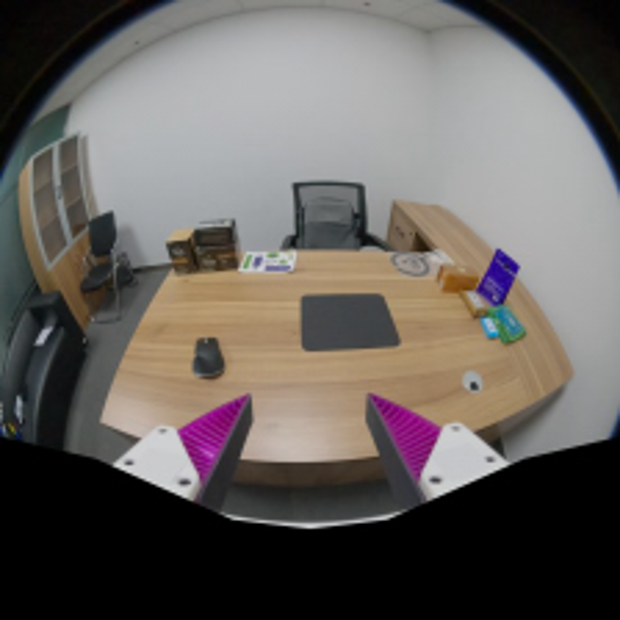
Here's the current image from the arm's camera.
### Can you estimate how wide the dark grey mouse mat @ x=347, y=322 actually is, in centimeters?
24.6 centimeters

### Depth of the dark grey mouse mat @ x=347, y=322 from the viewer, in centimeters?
64.9 centimeters

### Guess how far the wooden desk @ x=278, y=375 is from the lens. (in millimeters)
531 millimeters

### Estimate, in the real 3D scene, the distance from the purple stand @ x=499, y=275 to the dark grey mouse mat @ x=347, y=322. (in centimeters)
61.0 centimeters

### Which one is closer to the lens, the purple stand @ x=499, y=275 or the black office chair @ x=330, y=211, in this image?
The purple stand

